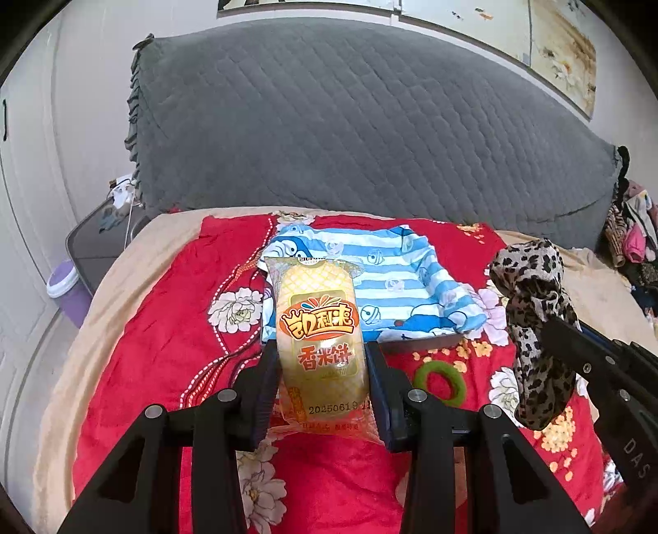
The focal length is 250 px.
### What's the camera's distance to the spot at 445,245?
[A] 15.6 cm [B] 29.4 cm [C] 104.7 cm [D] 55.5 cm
D

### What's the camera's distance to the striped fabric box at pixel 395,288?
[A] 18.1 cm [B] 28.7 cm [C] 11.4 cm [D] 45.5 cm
D

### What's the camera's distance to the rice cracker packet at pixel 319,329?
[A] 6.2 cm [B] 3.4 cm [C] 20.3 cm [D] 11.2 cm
D

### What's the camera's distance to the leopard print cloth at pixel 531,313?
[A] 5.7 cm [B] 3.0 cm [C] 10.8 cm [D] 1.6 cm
C

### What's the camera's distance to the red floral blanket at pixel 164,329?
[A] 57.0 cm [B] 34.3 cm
B

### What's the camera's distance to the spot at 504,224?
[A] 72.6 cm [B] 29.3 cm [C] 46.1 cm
A

